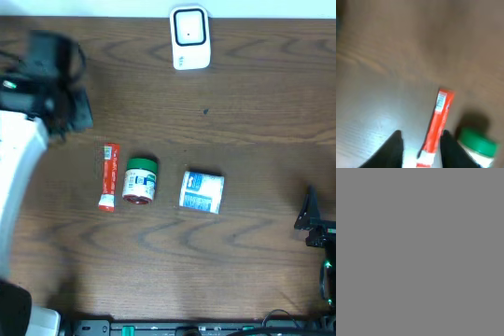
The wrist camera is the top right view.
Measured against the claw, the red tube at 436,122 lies right.
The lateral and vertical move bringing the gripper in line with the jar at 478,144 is 9 cm to the right and 12 cm down.
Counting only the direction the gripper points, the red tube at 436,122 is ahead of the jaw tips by 16 cm.
